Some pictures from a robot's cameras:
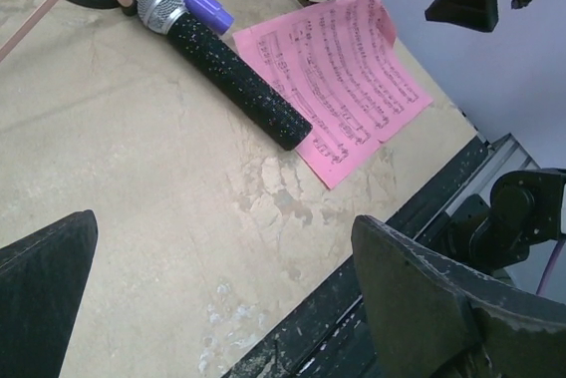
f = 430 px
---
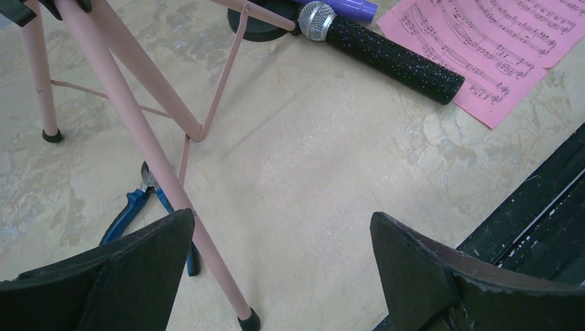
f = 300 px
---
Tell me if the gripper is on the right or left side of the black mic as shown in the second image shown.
Left.
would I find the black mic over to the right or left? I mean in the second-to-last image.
Left.
